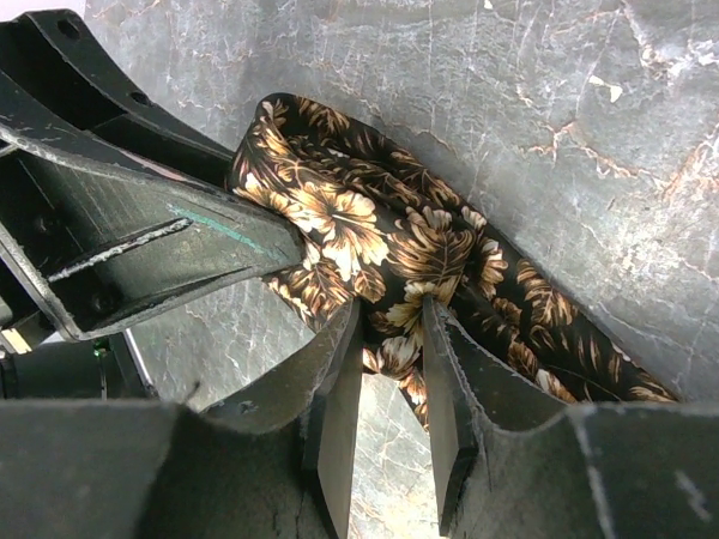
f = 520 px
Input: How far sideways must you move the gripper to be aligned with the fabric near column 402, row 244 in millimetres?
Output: 3 mm to the right.
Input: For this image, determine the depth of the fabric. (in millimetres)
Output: Approx. 133 mm.
